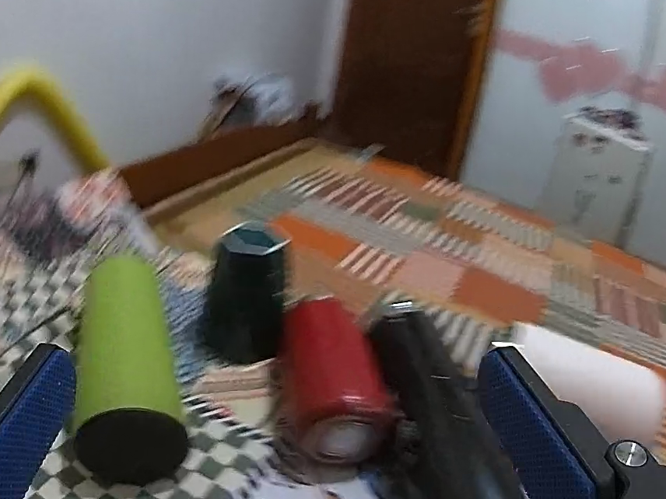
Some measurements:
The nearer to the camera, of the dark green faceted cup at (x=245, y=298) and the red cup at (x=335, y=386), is the red cup.
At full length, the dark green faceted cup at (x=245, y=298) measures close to 11 cm.
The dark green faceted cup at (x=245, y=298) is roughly 6 cm across.
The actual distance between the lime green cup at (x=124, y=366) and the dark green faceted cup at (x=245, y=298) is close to 12 cm.
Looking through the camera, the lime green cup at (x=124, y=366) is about 25 cm away.
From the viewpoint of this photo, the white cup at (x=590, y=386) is 25 cm away.
